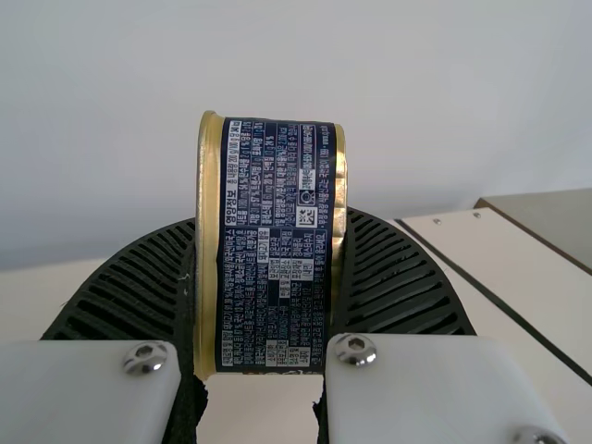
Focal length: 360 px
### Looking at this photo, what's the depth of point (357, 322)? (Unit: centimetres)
8.2 centimetres.

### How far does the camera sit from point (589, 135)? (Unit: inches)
34.4 inches.

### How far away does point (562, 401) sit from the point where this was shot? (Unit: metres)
It's 0.339 metres away.

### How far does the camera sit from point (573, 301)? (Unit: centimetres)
About 49.8 centimetres from the camera.

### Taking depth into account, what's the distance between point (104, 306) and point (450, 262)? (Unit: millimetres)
Around 468 millimetres, point to point.

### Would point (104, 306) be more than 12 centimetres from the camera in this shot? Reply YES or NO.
NO.

